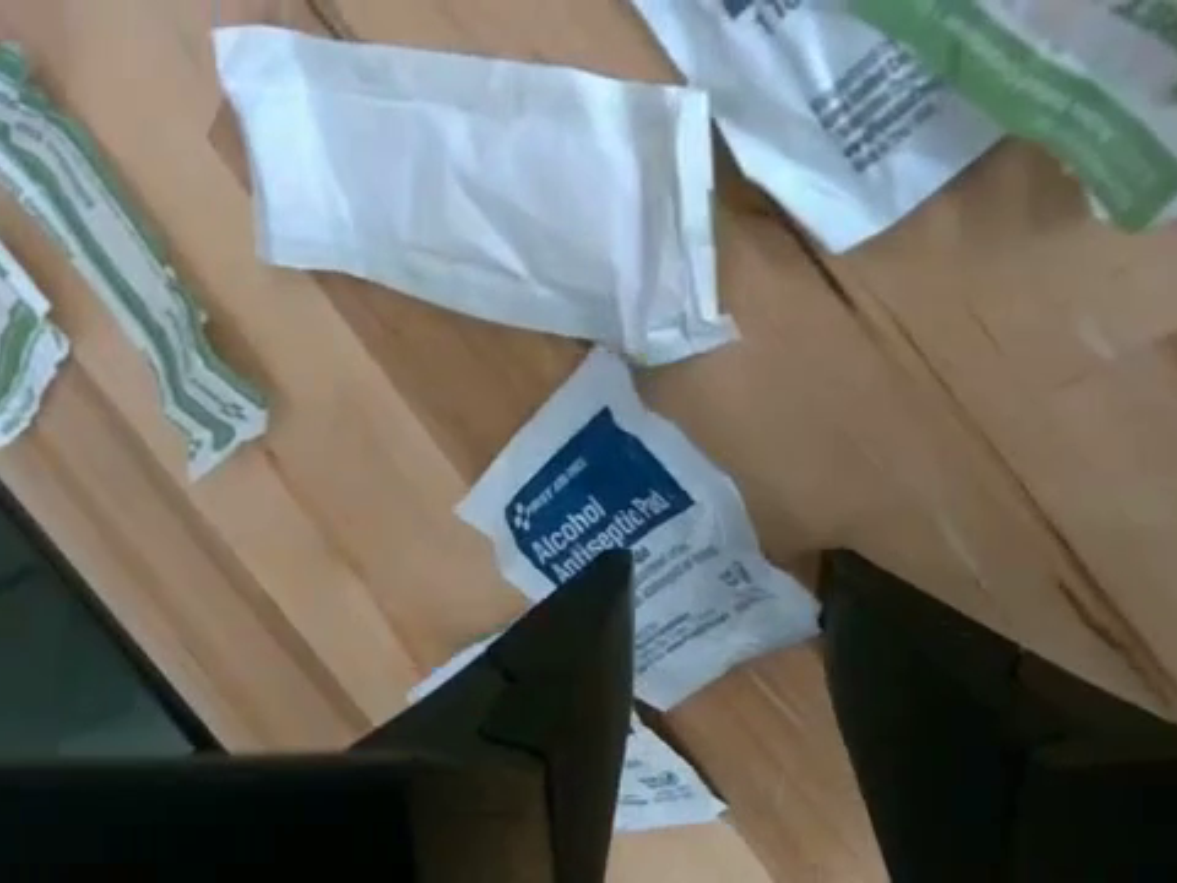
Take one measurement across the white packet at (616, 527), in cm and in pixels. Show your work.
Physical size: about 5.0 cm
Opposite edges: (525, 427), (739, 661)
Apparent size = sqrt((739 - 525)^2 + (661 - 427)^2) = 317 px
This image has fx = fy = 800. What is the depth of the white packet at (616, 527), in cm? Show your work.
Depth = focal length * physical size / apparent size = 800 * 5.0 / 317 = 12.6 cm
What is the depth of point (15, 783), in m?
0.035
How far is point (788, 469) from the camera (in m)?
0.106
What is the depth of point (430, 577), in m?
0.155
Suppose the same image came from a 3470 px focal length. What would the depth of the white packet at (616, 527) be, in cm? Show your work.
Depth = focal length * physical size / apparent size = 3470 * 5.0 / 317 = 54.7 cm
